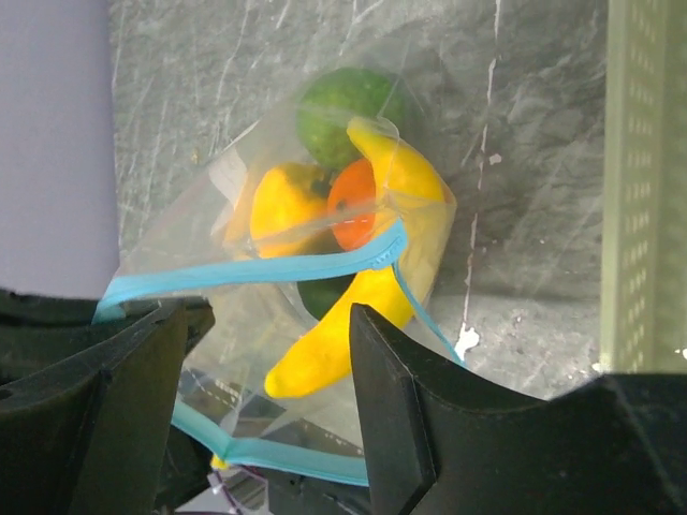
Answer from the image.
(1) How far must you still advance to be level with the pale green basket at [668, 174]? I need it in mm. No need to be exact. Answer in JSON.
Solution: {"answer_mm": 108}
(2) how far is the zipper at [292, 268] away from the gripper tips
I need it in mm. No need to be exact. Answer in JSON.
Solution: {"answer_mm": 28}
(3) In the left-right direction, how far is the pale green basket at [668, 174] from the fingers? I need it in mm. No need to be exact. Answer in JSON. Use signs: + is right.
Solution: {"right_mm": 207}
